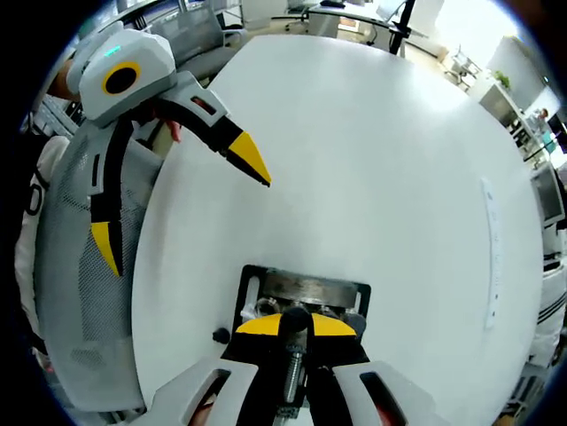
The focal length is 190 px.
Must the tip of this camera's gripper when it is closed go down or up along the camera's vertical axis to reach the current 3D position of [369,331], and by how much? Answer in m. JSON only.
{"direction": "down", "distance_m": 0.055}

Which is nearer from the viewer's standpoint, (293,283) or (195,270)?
(293,283)

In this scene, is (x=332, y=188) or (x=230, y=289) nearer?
(x=230, y=289)

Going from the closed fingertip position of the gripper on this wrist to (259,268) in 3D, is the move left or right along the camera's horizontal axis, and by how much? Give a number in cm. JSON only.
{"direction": "left", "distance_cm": 3.8}

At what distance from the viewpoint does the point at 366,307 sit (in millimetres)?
177

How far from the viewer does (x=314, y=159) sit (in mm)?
224

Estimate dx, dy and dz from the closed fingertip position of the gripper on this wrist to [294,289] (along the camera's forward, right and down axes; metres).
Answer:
(0.020, -0.003, -0.011)

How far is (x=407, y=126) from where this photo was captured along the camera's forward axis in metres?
0.25

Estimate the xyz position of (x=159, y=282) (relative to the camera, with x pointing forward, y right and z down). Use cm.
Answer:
(18.4, -16.7, 7.0)

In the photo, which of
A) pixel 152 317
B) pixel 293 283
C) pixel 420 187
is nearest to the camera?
pixel 293 283

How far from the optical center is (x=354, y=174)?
0.720 feet

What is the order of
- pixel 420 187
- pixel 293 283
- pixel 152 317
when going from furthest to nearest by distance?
pixel 420 187 > pixel 152 317 > pixel 293 283

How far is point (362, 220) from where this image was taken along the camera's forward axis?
0.20 metres

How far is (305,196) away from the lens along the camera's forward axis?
21.1 cm

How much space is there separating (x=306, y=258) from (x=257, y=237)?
0.188 feet

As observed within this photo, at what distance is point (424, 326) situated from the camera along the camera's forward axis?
0.17m

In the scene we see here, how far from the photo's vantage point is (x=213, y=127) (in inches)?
4.81

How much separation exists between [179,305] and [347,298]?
0.608 feet

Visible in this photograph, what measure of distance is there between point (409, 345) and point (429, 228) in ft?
0.51

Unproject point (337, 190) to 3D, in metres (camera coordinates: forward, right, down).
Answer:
(0.214, 0.052, -0.042)

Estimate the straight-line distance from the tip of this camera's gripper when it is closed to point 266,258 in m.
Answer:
0.08

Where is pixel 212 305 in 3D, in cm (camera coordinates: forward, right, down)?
(18.0, -8.8, 8.7)

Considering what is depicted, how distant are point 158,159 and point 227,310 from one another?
244mm

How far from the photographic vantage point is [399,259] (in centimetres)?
19.4

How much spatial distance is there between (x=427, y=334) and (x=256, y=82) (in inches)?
18.99

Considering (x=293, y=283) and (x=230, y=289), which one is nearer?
(x=293, y=283)

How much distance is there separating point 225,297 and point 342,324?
0.452ft
